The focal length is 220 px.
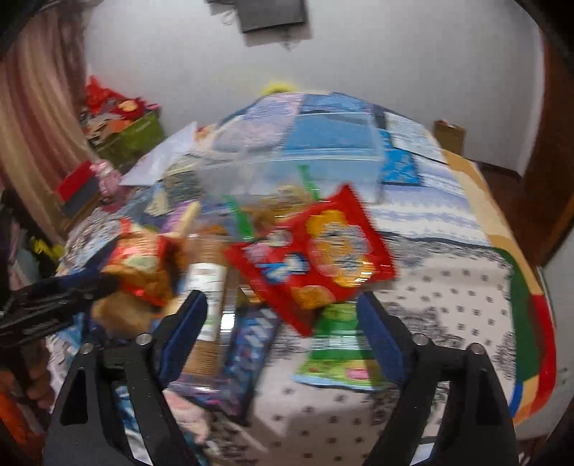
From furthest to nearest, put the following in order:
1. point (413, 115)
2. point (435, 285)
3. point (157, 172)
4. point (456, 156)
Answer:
point (413, 115) → point (157, 172) → point (456, 156) → point (435, 285)

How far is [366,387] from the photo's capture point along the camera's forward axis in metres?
0.11

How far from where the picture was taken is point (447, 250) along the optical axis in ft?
0.59

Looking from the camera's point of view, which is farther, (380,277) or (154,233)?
(154,233)

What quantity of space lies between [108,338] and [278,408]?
0.20 m

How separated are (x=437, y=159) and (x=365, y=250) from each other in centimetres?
32.1

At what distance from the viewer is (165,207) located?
0.38 meters

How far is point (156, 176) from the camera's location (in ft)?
2.63

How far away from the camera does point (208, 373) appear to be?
0.12 m

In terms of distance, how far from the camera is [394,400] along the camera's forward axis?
10.5 cm

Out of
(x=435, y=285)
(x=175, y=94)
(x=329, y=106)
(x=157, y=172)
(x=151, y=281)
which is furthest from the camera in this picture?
(x=175, y=94)

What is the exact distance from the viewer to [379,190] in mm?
284

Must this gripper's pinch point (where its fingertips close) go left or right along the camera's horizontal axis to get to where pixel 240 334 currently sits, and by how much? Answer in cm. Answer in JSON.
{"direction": "left", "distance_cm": 3.4}

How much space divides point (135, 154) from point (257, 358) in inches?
53.82

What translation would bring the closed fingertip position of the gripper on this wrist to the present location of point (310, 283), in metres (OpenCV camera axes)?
(0.020, -0.004, 0.027)

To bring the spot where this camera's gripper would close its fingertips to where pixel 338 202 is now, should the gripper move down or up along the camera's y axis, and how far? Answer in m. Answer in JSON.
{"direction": "up", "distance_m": 0.065}

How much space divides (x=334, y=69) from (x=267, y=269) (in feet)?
4.52

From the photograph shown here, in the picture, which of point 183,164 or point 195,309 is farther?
point 183,164

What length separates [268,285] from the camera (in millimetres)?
163

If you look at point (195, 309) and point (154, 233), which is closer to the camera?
point (195, 309)

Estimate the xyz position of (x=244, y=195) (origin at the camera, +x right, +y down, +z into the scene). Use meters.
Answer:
(-0.052, -0.061, 0.310)

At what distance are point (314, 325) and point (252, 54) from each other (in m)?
1.49

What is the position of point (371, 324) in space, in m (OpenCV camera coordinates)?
(0.041, 0.039, 0.089)

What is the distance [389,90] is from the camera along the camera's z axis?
40.45 inches

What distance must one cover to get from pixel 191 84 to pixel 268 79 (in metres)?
0.56

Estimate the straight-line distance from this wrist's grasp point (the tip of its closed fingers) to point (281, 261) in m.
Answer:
0.04

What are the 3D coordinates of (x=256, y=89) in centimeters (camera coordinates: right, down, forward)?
(-15.5, -96.4, 120.1)
